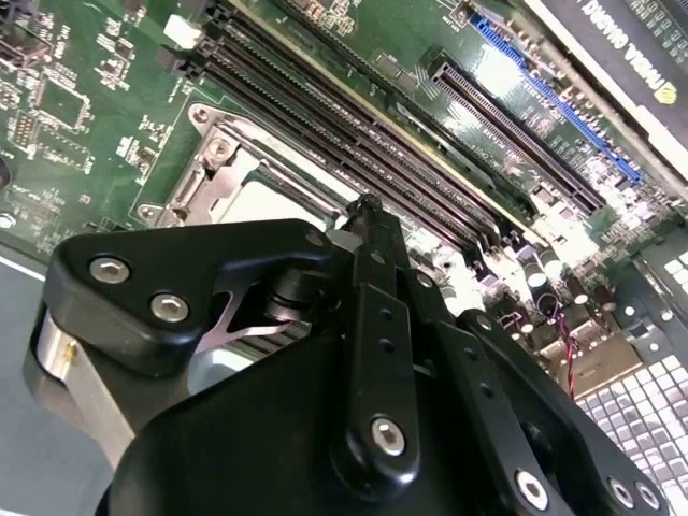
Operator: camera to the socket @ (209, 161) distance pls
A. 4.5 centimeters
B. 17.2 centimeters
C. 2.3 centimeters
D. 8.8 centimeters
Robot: B. 17.2 centimeters
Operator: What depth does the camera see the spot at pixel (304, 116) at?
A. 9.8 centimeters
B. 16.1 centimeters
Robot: B. 16.1 centimeters
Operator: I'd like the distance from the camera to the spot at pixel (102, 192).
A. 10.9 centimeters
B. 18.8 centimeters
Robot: B. 18.8 centimeters
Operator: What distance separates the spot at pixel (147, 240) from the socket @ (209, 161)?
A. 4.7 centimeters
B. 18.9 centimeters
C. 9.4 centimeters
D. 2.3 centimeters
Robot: C. 9.4 centimeters
